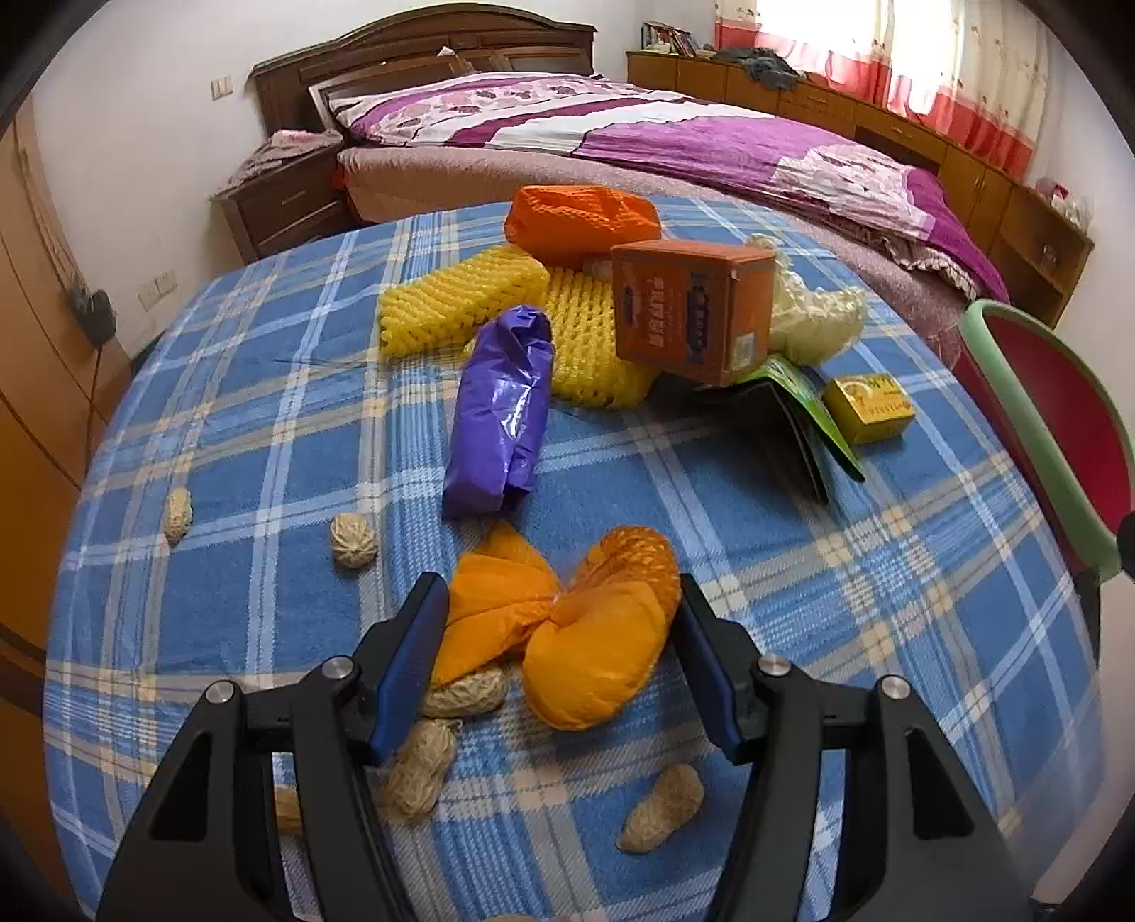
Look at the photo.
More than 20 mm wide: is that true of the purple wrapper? Yes
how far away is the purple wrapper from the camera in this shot 143 mm
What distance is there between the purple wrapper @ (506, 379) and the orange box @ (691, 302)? 67 mm
